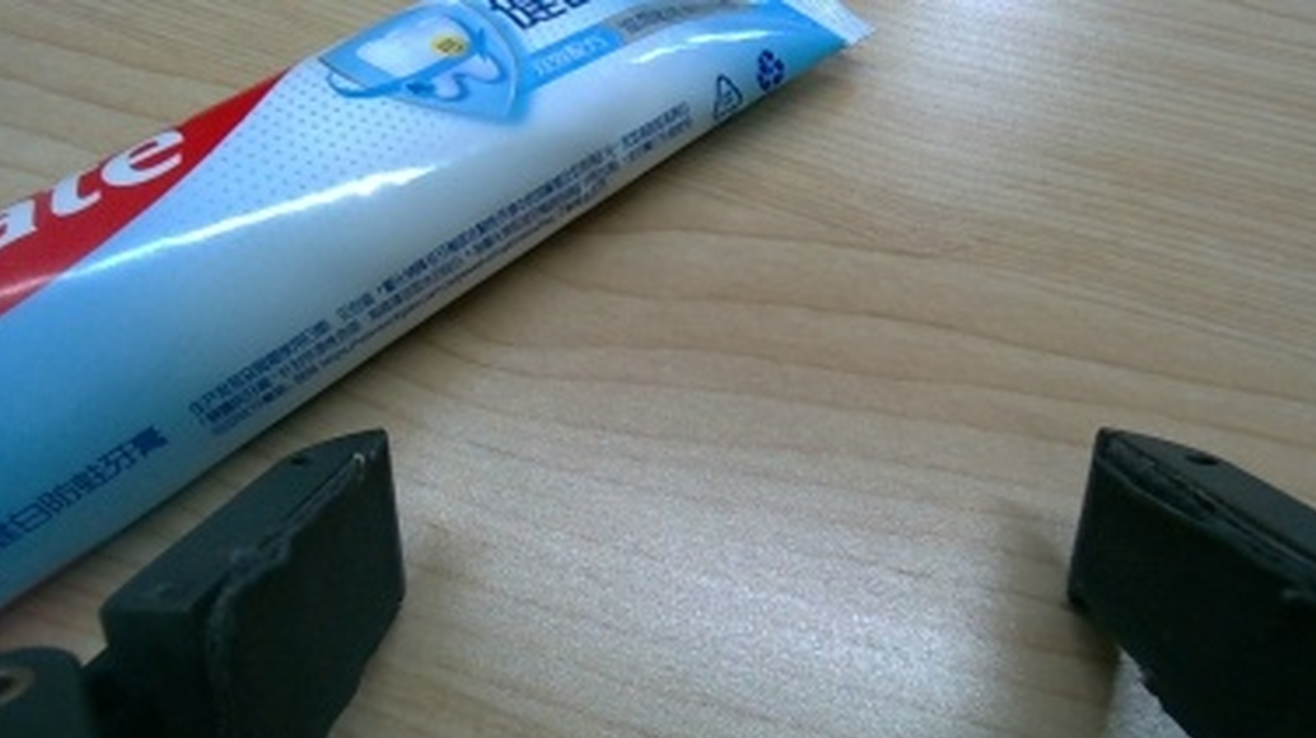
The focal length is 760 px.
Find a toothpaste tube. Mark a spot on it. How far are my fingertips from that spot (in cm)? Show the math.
Where the fingertips would meet: at (727, 463), depth ≈ 11.2 cm
Toothpaste tube: at (278, 194), depth ≈ 9.6 cm
Forward = object depth - fingertip depth = 9.6 - 11.2 = -1.6 cm
Right of the fingertips ≈ -5.8 cm
Down from the fingertips ≈ -3.5 cm
Straight-line distance = sqrt(forward^2 + right^2 + down^2) = sqrt((-1.6)^2 + (-5.8)^2 + (-3.5)^2) = 7.0 cm
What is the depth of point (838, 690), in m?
0.096
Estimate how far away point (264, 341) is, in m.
0.095
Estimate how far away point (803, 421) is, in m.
0.113
